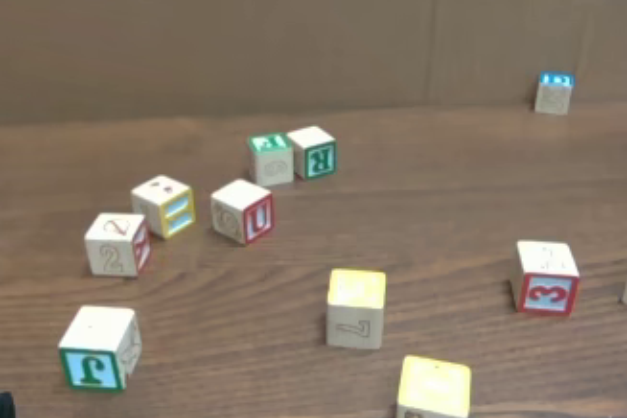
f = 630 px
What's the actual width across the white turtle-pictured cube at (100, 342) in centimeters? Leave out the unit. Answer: 4.0
